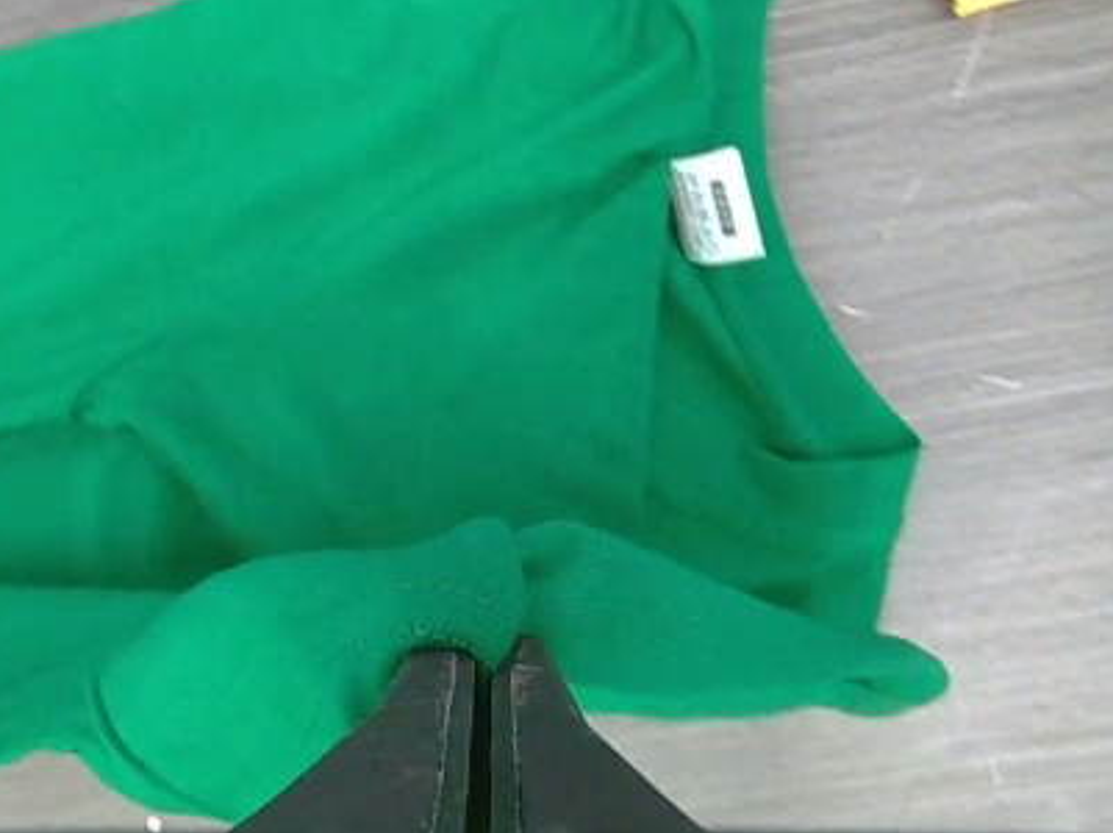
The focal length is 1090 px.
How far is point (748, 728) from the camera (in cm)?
32.5
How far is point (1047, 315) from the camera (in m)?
0.313
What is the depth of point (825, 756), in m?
0.323
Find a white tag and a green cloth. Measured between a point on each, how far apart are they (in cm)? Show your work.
White tag: pixel (711, 195), depth: about 29.6 cm
Green cloth: pixel (106, 387), depth: about 32.1 cm
Gap in the image plane: about 18.1 cm
Depth gap = 32.1 - 29.6 = 2.5 cm
Distance = sqrt(gap in the image plane^2 + depth gap^2) = sqrt(18.1^2 + 2.5^2) = 18.3 cm
